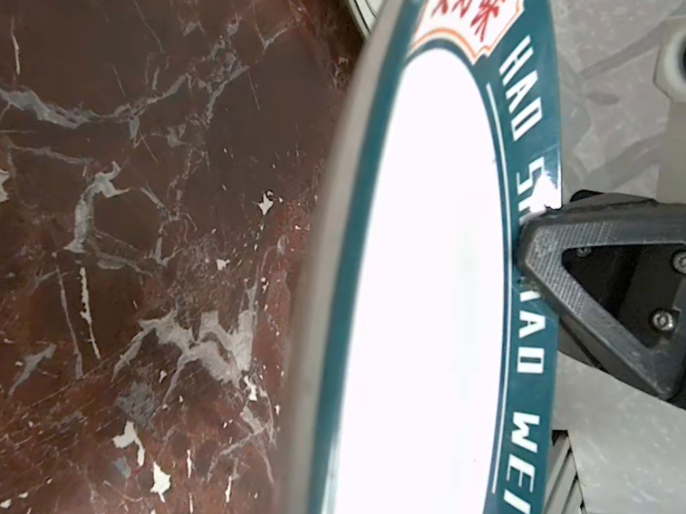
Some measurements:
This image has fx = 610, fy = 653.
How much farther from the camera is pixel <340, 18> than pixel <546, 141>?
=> 22.4 cm
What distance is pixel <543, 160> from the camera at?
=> 21.2 cm
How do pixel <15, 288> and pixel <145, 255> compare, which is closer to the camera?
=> Pixel <15, 288>
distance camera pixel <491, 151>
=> 18.4 cm
